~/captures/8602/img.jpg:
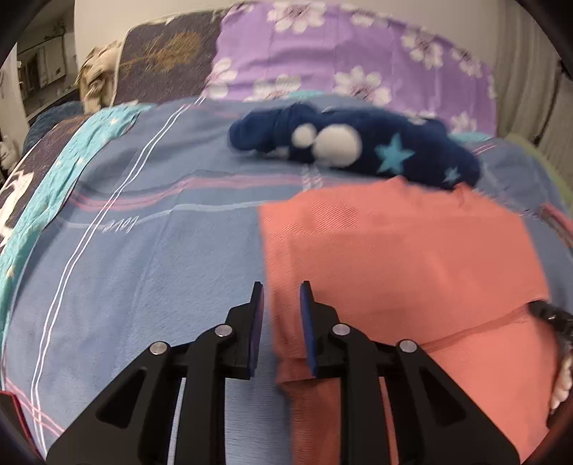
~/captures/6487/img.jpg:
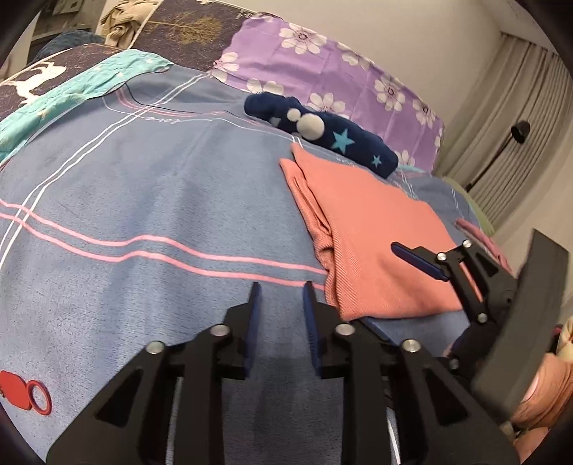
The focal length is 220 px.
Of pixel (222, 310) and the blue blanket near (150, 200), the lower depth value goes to pixel (222, 310).
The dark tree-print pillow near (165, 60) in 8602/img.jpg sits 622 millimeters from the camera.
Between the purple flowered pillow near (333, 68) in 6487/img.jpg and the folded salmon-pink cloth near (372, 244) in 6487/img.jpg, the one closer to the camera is the folded salmon-pink cloth.
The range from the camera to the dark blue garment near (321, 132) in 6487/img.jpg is 453 millimeters.
